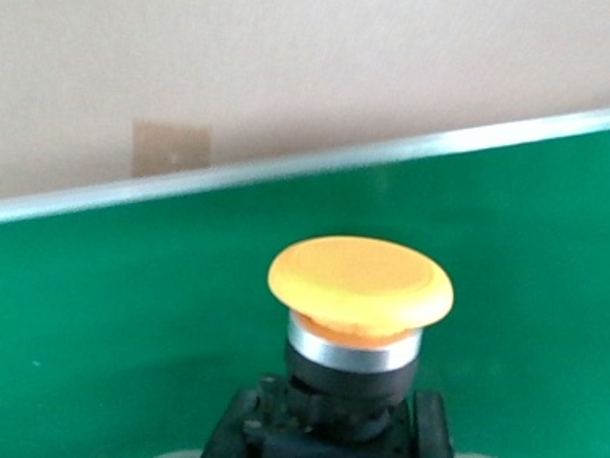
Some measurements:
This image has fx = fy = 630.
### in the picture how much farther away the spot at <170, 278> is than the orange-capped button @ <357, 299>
5.4 centimetres

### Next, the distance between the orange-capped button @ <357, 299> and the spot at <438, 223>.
5.3 centimetres

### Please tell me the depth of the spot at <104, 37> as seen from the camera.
23.5 centimetres

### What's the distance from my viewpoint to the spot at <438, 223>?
17.3 centimetres

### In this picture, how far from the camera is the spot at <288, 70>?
23.3 centimetres

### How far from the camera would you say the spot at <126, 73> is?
23.8 centimetres

